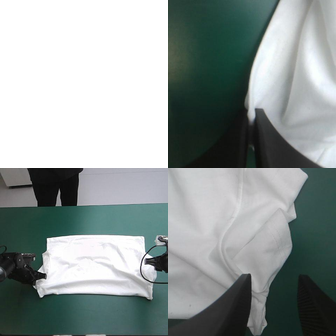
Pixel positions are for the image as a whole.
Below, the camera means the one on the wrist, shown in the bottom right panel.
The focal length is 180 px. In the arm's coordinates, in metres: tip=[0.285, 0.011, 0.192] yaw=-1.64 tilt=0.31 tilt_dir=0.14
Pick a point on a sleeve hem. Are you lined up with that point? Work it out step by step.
Sleeve hem: pixel (273, 239)
Spot straight below the gripper: (278, 262)
Gap right in the image: about -0.006 m
Gap up in the image: about 0.028 m
Image right, in the arm's axes = (cos(yaw), sin(yaw)) = (cos(-1.64), sin(-1.64)) = (-0.069, -0.998)
Image up, in the arm's axes = (-sin(yaw), cos(yaw)) = (0.998, -0.069)
Move = gap right * image right + gap up * image up = -0.006 * (-0.069, -0.998) + 0.028 * (0.998, -0.069) = (0.028, 0.004) m
New position = tip + move = (0.285, 0.011) + (0.028, 0.004) = (0.313, 0.015) m
Distance to move = sqrt(0.028^2 + 0.004^2) = 0.028 m
Lined up (within 0.02 m)? 0.028 >= 0.02, so no
